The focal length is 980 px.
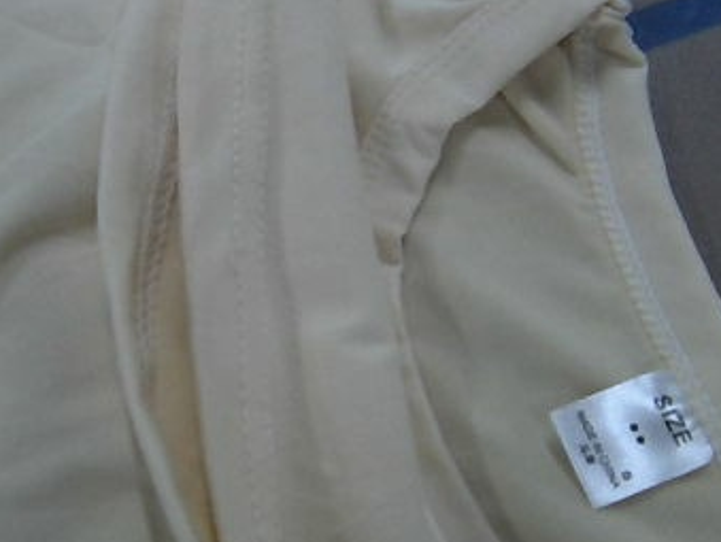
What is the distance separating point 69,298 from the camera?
0.23 metres

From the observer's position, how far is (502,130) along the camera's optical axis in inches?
8.94

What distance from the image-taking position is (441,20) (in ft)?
0.78

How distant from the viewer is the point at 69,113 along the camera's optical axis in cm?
24.7

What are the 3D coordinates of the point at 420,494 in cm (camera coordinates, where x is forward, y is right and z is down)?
(20.3, 1.2, 4.6)

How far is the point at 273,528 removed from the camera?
0.675ft

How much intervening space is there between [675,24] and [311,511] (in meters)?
0.13

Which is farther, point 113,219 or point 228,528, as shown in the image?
point 113,219

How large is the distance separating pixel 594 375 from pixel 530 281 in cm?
2.4

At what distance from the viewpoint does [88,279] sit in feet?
0.76

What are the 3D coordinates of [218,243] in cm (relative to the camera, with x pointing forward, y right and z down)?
(22.7, -3.3, -0.6)

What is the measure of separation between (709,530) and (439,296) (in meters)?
0.07

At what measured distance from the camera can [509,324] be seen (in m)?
0.21

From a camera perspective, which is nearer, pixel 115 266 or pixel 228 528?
pixel 228 528

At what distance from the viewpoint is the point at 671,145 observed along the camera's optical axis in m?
0.22

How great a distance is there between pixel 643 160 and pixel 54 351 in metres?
0.14

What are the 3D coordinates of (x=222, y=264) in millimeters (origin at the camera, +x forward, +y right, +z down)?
(226, -32, -1)

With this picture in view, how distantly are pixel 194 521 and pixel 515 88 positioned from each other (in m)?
0.12

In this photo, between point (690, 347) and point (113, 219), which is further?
point (113, 219)

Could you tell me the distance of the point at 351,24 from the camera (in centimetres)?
24.2

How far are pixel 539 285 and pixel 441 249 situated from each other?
0.02 m
